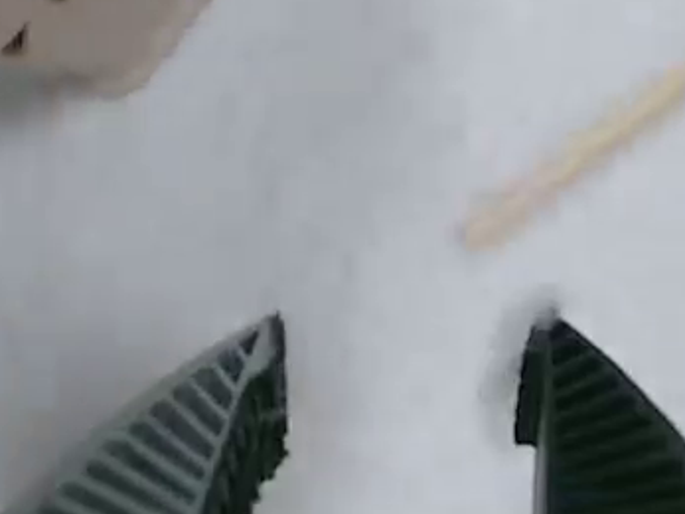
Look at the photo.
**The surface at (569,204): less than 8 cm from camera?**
No.

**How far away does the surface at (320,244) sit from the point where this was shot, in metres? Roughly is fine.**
0.22

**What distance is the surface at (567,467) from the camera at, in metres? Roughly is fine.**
0.10

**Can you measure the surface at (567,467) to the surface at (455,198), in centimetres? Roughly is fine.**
12

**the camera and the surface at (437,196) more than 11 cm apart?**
Yes.

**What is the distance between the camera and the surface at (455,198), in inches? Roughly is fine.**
8

